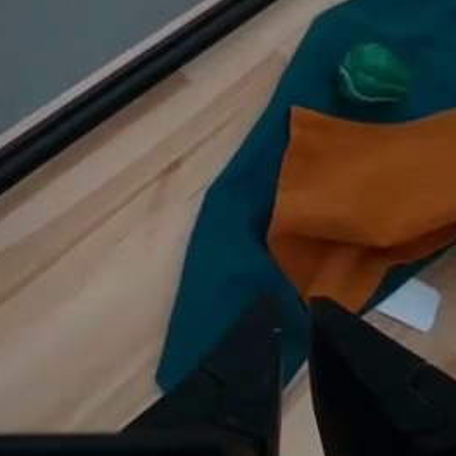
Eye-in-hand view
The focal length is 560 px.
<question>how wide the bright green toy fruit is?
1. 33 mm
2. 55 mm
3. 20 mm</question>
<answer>2</answer>
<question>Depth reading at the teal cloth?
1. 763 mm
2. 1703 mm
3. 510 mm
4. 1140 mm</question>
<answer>3</answer>
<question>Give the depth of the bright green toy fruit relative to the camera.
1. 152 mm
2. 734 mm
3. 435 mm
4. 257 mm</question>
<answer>3</answer>
